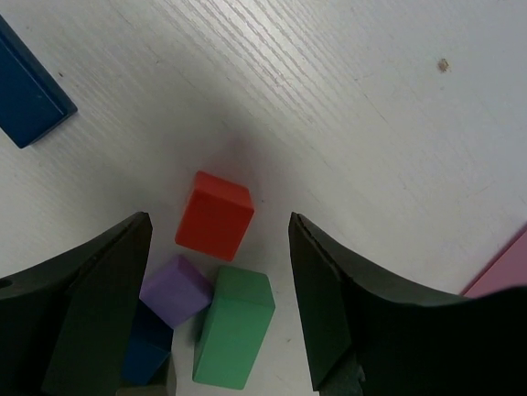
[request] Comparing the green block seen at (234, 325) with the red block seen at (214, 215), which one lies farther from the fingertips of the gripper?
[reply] green block
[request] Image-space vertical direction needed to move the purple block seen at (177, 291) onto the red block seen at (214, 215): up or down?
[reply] up
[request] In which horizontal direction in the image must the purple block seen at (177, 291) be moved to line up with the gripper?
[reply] right
